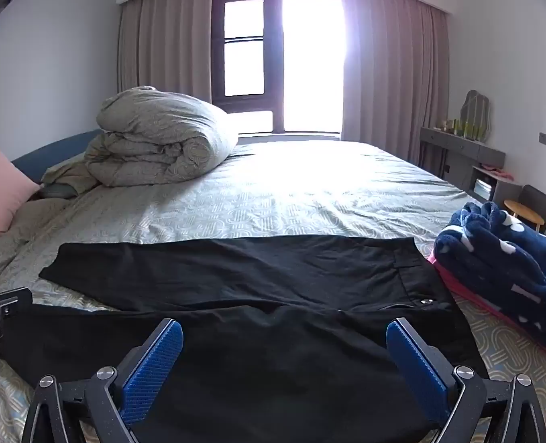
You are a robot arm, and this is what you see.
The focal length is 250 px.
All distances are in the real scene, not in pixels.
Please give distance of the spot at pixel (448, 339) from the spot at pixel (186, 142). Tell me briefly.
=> Best guess: 93.9cm.
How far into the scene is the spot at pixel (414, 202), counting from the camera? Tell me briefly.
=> Maybe 62.9cm.
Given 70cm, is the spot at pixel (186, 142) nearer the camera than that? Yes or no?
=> No
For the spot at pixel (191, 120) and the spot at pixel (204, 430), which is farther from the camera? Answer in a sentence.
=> The spot at pixel (191, 120) is farther.
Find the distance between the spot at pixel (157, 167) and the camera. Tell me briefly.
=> 89.6cm, roughly.
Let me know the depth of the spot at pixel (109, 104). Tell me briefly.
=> Somewhere near 82.9cm.
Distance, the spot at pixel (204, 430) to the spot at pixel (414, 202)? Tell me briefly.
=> Just about 71.1cm.
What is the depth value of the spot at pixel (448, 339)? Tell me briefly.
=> 21.6cm.
